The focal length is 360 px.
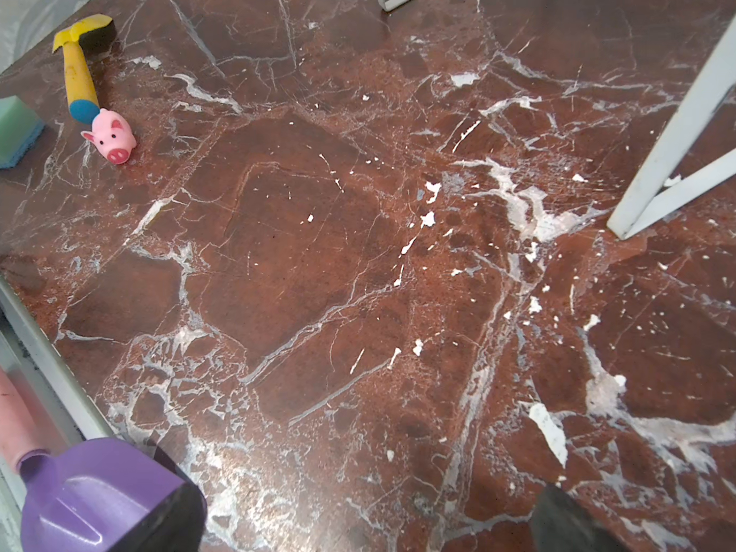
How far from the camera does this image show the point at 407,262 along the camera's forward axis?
229 millimetres

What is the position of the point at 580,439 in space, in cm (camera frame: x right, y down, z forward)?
(10.1, 7.3, 16.9)

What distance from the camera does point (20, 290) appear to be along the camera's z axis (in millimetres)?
290

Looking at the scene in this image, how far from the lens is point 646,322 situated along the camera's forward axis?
187mm

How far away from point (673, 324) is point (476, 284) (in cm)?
9.7

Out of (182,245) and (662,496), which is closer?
(662,496)

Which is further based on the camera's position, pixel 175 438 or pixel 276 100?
pixel 276 100

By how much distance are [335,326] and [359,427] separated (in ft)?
0.188

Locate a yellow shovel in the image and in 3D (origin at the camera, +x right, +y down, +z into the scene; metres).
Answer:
(77,65), at (-0.302, -0.204, 0.381)

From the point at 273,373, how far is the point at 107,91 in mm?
374

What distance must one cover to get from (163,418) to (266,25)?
36.5cm

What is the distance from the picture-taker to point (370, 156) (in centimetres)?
27.5

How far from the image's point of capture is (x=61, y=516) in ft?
0.576

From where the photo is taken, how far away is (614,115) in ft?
0.809

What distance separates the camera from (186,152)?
32.3 cm

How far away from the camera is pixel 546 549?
0.085 m

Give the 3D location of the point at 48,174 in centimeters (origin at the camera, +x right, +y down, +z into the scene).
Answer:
(-31.1, -9.2, 35.3)

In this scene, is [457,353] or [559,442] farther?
[457,353]
